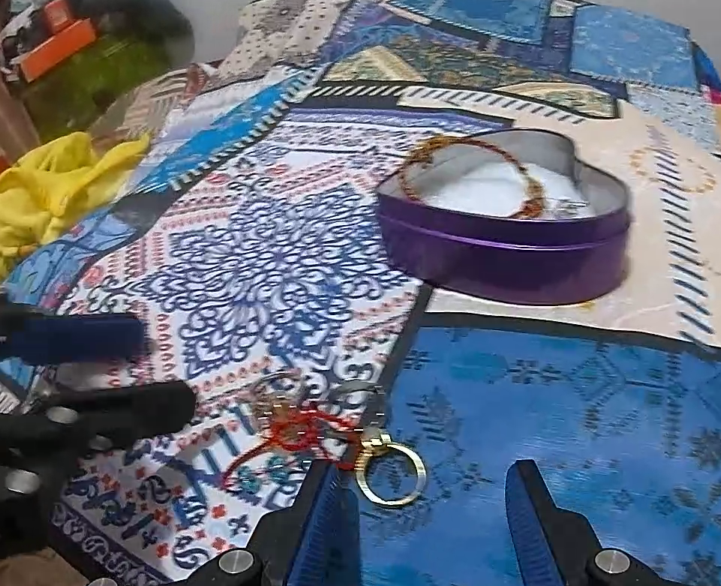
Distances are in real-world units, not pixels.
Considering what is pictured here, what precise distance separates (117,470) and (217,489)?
45 millimetres

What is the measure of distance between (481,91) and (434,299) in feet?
0.714

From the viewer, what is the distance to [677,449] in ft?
0.339

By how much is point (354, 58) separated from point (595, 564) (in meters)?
0.414

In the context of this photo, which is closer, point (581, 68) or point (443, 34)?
point (581, 68)

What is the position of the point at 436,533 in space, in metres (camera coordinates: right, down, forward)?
(0.019, 0.063, 0.110)

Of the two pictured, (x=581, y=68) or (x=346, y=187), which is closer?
(x=346, y=187)

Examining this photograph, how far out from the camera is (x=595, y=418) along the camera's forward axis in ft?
0.393

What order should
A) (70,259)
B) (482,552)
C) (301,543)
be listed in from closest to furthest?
1. (301,543)
2. (482,552)
3. (70,259)

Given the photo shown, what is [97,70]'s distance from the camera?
1.310 meters

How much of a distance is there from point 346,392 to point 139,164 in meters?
0.579

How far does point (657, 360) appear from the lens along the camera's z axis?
126 mm

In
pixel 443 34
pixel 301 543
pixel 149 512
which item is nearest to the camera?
pixel 301 543

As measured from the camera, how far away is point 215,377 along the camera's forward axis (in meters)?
0.175

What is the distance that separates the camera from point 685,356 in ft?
0.408

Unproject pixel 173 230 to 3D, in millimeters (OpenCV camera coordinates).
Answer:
(-108, -38, 253)

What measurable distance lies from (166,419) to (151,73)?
6.121ft

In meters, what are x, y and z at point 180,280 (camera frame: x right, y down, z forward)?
(-0.087, -0.008, 0.214)

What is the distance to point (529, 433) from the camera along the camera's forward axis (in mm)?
124

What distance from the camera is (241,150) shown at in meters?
0.315

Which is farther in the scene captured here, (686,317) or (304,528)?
(686,317)

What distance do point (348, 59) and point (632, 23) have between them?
0.519 m

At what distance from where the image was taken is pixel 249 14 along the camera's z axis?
2.223ft
